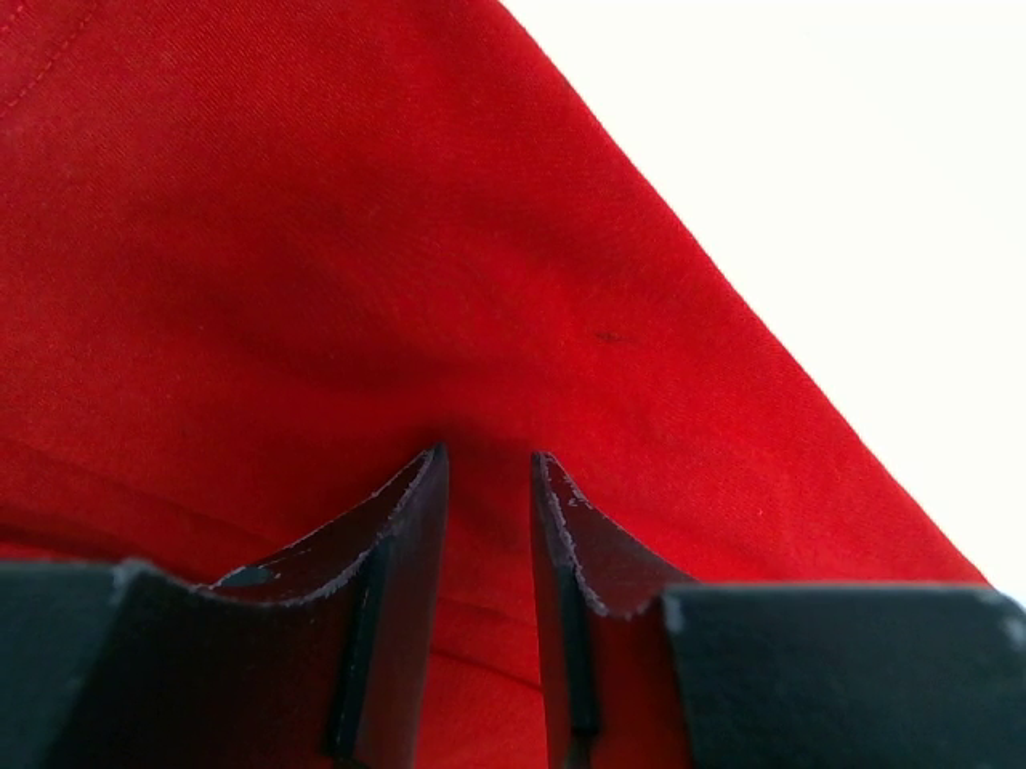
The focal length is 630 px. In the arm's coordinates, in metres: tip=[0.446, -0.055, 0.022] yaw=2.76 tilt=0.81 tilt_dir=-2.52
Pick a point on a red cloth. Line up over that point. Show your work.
Red cloth: at (433, 212)
Spot straight below the gripper: (471, 453)
Gap right in the image ≈ -0.008 m
Gap up in the image ≈ 0.057 m
Image right, in the arm's axes = (cos(yaw), sin(yaw)) = (cos(2.76), sin(2.76)) = (-0.928, 0.372)
Image up, in the arm's axes = (-sin(yaw), cos(yaw)) = (-0.372, -0.928)
Move = gap right × image right + gap up × image up = -0.008 × (-0.928, 0.372) + 0.057 × (-0.372, -0.928) = (-0.014, -0.056) m
New position = tip + move = (0.446, -0.055) + (-0.014, -0.056) = (0.432, -0.111) m
Length of the move = √((-0.014)² + (-0.056)²) = 0.058 m
Lined up to begin with (within 0.02 m)? 0.058 ≥ 0.02, so no
